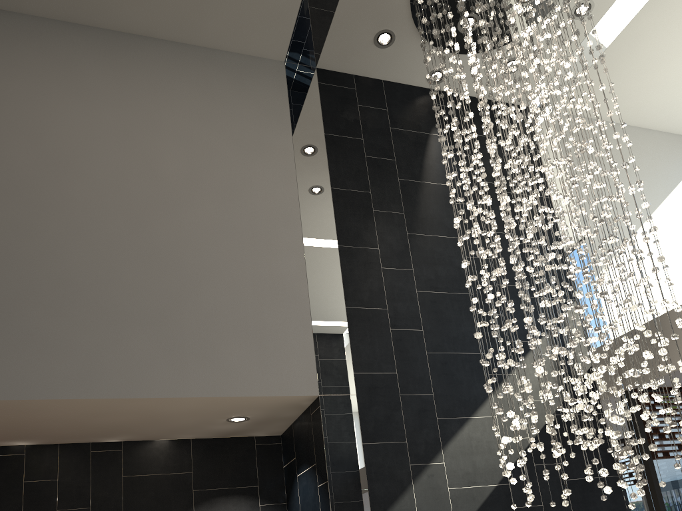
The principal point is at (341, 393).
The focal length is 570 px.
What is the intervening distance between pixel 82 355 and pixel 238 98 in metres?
2.62

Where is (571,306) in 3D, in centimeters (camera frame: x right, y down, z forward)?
(143, -54, 358)

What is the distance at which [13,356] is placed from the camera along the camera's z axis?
370 centimetres

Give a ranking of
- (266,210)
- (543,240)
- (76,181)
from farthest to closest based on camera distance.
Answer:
(266,210)
(76,181)
(543,240)

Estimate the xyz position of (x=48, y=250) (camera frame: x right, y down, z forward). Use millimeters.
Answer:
(-2022, -990, 3977)

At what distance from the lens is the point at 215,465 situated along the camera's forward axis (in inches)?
204

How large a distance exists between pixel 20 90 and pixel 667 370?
4813 mm

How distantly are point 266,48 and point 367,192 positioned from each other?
1.53 metres

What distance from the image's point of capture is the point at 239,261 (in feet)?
14.5

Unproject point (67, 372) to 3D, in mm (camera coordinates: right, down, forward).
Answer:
(-1797, -139, 3776)

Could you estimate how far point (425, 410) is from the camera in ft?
14.9

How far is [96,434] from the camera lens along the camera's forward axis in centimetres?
469

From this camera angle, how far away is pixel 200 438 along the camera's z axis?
5.21 metres

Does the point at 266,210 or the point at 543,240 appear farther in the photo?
the point at 266,210

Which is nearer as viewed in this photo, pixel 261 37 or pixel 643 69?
pixel 261 37

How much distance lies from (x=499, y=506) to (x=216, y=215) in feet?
10.4

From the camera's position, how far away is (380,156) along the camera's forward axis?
5.18 m

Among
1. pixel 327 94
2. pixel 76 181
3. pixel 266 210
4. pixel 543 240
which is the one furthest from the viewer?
pixel 327 94

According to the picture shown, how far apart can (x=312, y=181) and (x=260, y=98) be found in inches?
34.9

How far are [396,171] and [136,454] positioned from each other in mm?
3417

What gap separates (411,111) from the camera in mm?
5475

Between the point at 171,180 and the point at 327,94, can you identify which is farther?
the point at 327,94

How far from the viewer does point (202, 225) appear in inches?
174
